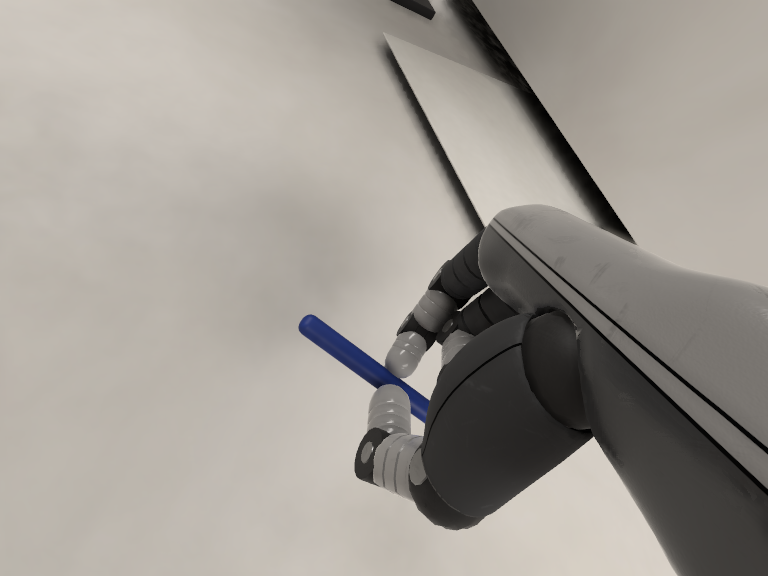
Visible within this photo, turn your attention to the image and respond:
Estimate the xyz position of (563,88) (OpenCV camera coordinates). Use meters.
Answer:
(0.364, -0.404, 0.762)

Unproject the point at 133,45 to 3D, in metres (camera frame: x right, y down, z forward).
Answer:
(-0.259, -0.250, 0.388)

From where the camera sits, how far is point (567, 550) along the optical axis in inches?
14.40

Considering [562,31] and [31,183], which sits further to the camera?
[562,31]

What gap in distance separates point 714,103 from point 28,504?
2.938 feet

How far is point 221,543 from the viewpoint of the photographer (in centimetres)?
23.3

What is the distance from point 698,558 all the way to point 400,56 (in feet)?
2.443

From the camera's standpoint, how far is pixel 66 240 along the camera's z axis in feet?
0.883

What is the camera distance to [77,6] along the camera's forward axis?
37.5cm

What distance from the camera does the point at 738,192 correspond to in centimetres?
57.1

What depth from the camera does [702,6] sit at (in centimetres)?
58.6

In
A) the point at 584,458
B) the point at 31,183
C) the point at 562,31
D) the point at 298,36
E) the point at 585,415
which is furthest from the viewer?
the point at 562,31

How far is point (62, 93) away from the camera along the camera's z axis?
0.322m

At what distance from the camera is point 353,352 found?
0.213 m

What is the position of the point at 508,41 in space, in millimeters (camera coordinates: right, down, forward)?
(281, -556, 848)

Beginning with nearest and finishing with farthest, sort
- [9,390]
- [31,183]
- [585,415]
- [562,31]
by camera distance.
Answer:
1. [585,415]
2. [9,390]
3. [31,183]
4. [562,31]

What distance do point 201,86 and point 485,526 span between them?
0.524m

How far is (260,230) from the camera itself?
0.359 m

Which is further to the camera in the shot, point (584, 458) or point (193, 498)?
point (584, 458)

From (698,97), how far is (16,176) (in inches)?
33.96

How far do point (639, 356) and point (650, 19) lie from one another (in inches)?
32.90

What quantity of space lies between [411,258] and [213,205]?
8.73 inches

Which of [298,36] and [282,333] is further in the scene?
[298,36]
